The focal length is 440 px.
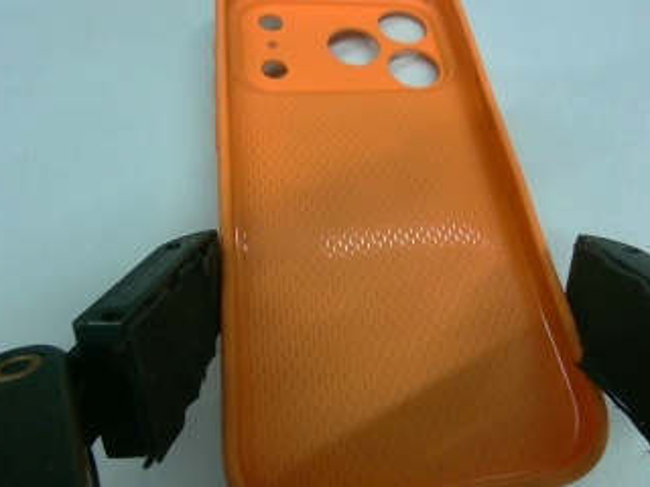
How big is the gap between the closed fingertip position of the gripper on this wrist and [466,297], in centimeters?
2.0

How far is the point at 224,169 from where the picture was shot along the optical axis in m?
0.104

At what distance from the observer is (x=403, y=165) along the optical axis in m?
0.117

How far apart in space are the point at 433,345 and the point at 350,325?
1.9 centimetres

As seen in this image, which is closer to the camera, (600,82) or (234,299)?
(234,299)

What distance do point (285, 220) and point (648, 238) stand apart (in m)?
0.101

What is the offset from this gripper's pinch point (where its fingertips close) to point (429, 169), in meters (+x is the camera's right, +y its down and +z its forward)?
(0.011, -0.027, 0.004)

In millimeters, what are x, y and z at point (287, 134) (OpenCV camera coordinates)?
(-10, -30, 121)

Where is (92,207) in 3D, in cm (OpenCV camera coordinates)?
(-7.0, -1.1, 13.7)

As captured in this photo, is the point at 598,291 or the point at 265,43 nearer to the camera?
the point at 598,291

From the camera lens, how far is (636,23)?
143mm

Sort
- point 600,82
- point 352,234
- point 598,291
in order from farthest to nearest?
point 600,82 > point 352,234 > point 598,291

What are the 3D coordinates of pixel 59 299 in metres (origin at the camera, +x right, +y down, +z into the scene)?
(-0.074, 0.016, 0.128)

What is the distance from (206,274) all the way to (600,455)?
0.086 metres

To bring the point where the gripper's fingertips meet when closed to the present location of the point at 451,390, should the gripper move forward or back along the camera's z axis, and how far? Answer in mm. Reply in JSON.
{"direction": "back", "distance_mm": 21}

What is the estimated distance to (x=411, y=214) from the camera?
0.109 metres

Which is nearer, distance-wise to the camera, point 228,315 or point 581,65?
point 228,315

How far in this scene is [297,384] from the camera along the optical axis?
9.1 centimetres

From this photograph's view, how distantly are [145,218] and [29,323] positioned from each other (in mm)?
42

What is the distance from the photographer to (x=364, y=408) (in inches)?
3.55

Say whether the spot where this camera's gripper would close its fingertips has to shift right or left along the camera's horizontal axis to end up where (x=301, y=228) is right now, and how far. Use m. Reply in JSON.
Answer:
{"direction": "left", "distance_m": 0.023}

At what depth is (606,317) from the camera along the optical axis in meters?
0.076

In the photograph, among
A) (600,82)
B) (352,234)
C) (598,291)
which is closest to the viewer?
(598,291)

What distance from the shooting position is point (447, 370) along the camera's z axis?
0.093 m

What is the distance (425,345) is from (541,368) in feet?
0.082

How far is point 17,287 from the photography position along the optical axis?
0.131 m

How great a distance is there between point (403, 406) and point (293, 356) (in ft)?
0.082
